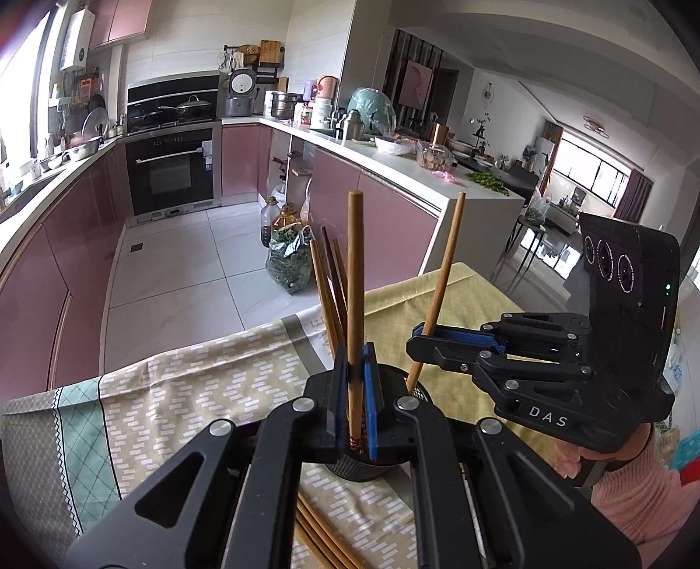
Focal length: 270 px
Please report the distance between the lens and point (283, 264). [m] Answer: The depth of point (283, 264) is 1.390 m.
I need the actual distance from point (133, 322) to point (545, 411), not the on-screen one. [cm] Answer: The real-world distance between point (133, 322) and point (545, 411) is approximately 160.9 cm.
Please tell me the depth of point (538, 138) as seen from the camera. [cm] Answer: Looking through the camera, point (538, 138) is about 500.1 cm away.
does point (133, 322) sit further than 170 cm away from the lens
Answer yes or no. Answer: no
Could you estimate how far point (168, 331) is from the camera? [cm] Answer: Point (168, 331) appears at a camera distance of 110.6 cm.
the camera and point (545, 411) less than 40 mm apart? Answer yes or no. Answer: no
